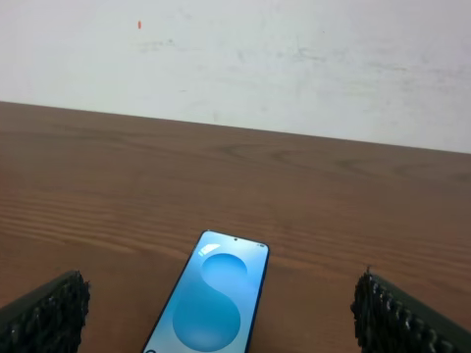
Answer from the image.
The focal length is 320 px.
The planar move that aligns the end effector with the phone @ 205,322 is 14 mm left and 148 mm down.
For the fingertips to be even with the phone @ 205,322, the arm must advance 110 mm.
